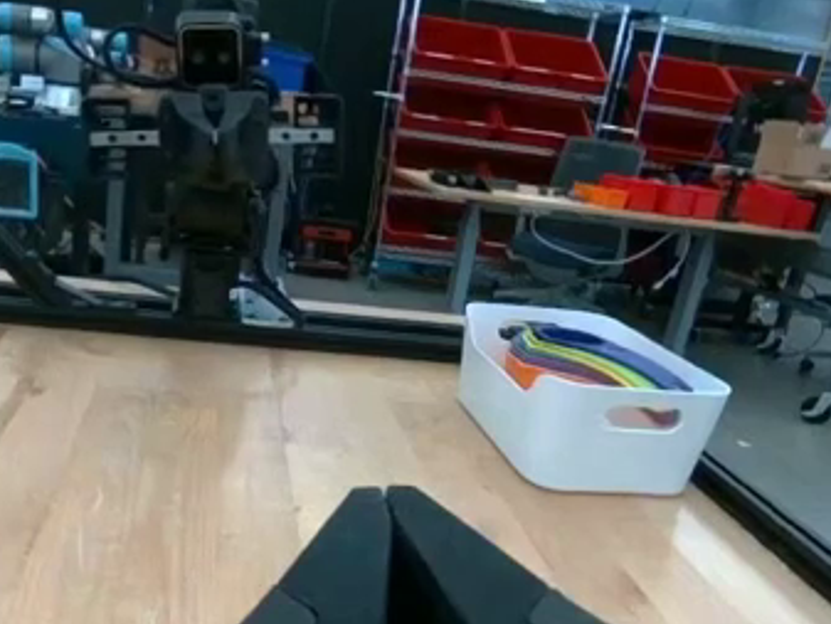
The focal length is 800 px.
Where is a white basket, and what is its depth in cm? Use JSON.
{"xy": [548, 422], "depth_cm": 51.9}
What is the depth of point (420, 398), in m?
0.67
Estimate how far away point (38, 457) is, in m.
0.48
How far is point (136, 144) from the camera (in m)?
0.55
